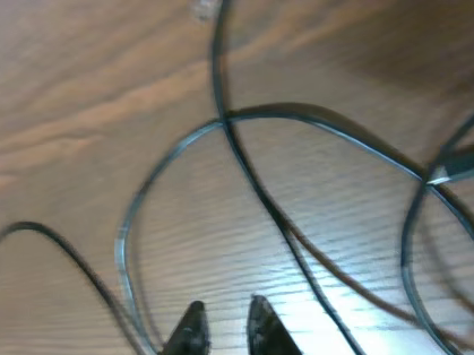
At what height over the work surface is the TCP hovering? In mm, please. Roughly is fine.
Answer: 128 mm
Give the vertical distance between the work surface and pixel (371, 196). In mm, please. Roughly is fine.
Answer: 0 mm
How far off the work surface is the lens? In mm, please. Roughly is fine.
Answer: 207 mm
